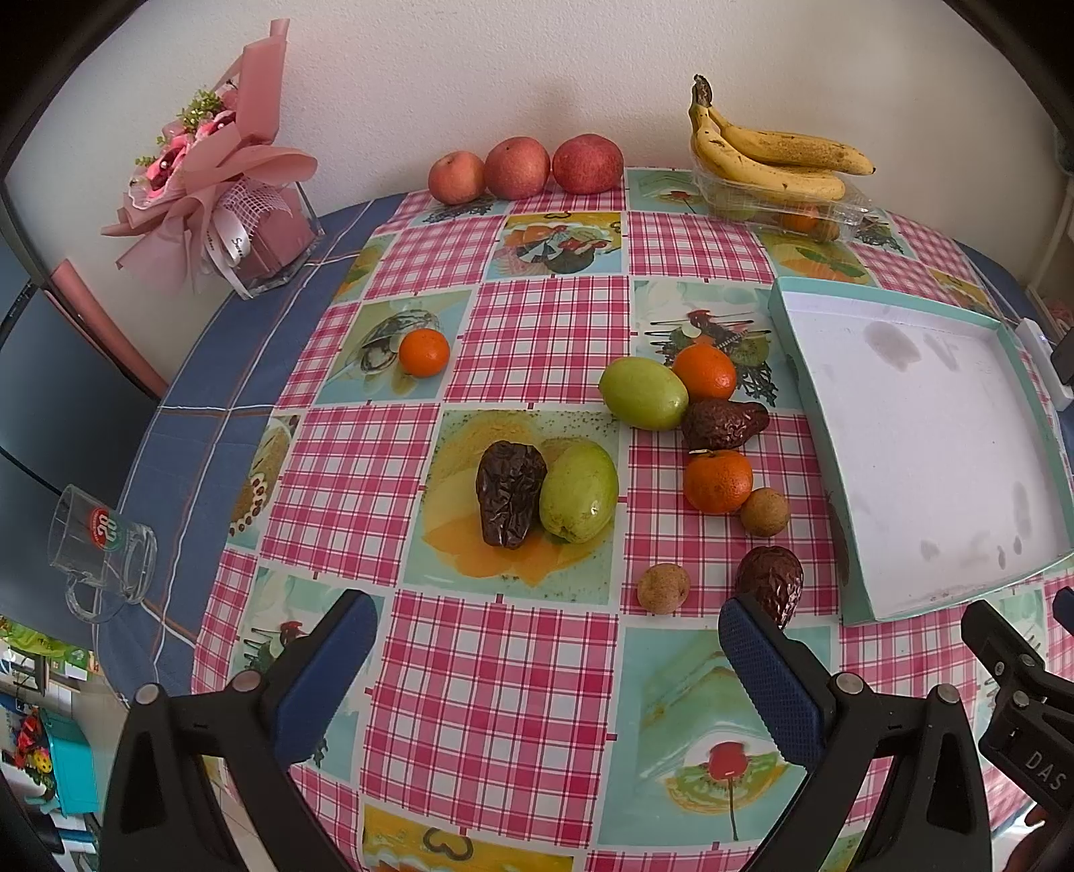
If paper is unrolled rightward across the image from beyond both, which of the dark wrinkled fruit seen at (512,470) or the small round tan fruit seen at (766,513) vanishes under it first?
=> the dark wrinkled fruit
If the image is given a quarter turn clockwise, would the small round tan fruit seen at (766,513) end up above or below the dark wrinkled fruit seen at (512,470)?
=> below
